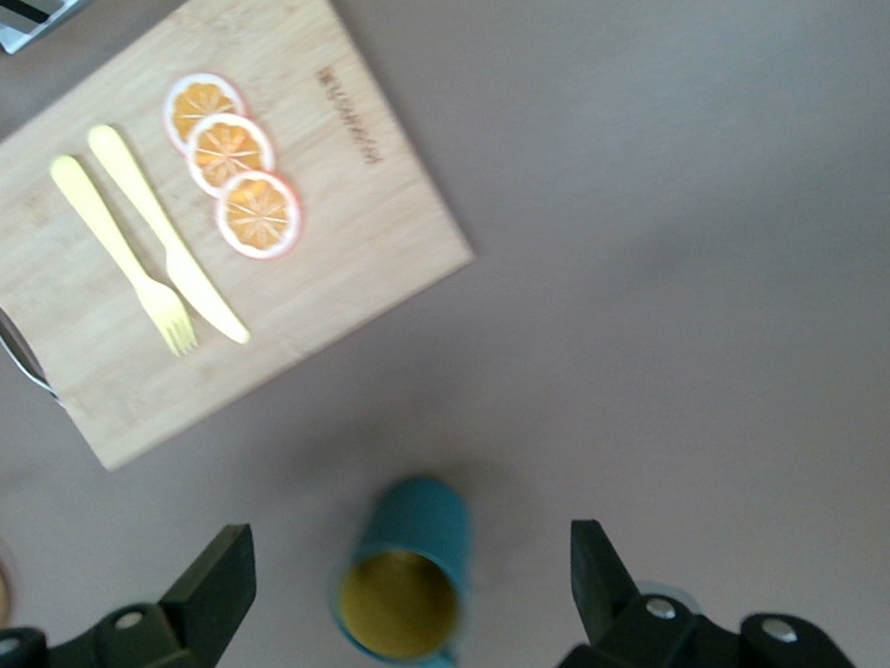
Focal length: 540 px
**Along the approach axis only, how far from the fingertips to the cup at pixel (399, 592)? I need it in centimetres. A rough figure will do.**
19 centimetres

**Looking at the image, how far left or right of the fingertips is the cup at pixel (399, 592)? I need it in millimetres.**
left: 21 millimetres

